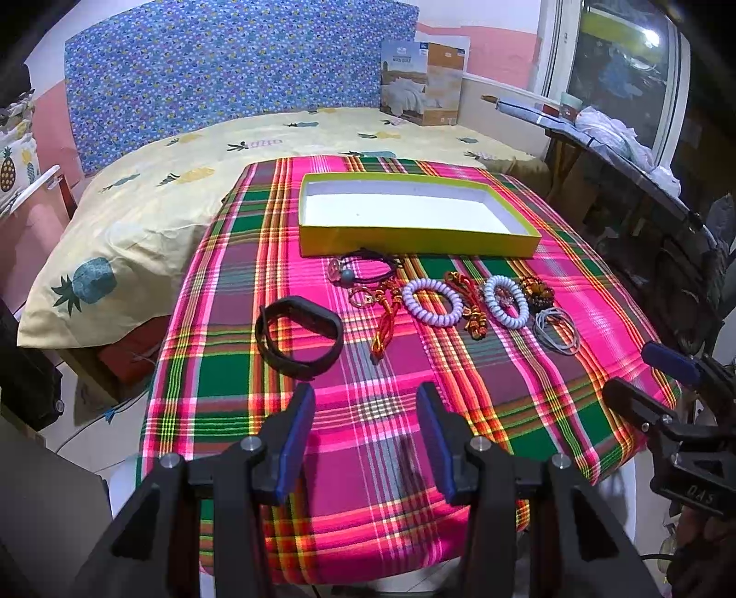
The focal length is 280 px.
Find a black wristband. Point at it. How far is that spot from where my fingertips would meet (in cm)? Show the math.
Where the fingertips would meet: at (363, 389), depth ≈ 13.1 cm
Black wristband: at (313, 316), depth ≈ 20.1 cm
Ahead = object depth - fingertip depth = 20.1 - 13.1 = 7.0 cm
Right of the fingertips ≈ -3.6 cm
Down from the fingertips ≈ -3.4 cm
Total distance = sqrt(ahead^2 + right^2 + down^2) = sqrt(7.0^2 + (-3.6)^2 + (-3.4)^2) = 8.6 cm
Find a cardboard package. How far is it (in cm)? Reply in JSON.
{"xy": [430, 92], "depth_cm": 111.6}
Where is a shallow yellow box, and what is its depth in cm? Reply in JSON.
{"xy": [387, 212], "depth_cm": 33.4}
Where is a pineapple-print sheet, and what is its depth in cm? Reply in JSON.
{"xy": [144, 244], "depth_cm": 40.9}
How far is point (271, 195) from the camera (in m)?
0.355
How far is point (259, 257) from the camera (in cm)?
25.7
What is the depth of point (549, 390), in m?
0.182
